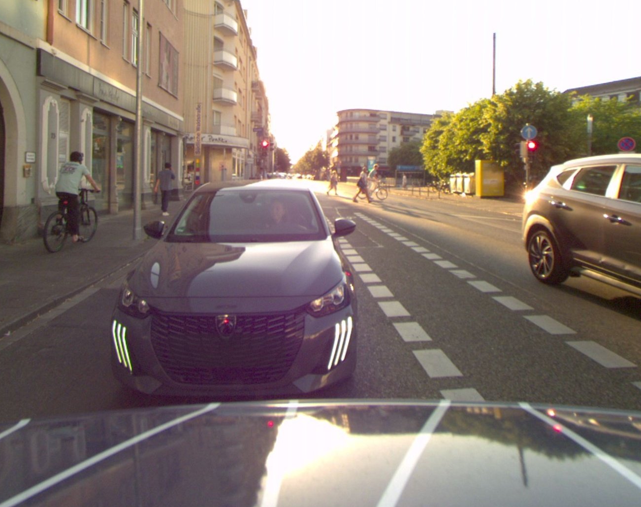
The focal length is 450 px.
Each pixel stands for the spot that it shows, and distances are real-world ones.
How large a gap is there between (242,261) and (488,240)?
8.45 m

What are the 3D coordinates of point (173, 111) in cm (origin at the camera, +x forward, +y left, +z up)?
(1851, 645, 618)

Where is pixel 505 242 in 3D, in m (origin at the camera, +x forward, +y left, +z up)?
(10.51, -4.18, 0.30)

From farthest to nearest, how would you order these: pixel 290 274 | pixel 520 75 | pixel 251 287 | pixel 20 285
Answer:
pixel 520 75 → pixel 20 285 → pixel 290 274 → pixel 251 287

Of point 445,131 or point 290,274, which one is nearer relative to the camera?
point 290,274

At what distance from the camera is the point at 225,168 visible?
3280 cm

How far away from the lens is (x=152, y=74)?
15419 millimetres

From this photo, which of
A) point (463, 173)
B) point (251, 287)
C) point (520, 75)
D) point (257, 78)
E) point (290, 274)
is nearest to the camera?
point (251, 287)

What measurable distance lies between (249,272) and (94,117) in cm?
1094

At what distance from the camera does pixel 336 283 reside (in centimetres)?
335

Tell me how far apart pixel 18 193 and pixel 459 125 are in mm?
32993

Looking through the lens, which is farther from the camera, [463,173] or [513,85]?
[463,173]

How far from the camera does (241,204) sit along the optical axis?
4.29m

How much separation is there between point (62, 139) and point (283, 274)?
29.7 feet

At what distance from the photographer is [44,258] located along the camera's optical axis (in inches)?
290

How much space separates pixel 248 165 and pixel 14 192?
48.8m

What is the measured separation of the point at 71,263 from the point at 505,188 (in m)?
27.1

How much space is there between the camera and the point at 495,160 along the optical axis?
28.6 m

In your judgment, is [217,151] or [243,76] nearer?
[217,151]

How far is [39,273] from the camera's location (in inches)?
267

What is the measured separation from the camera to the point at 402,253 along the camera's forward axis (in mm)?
9144

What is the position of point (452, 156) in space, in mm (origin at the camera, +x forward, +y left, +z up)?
(34638, -10216, 7602)

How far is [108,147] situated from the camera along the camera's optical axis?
15040mm
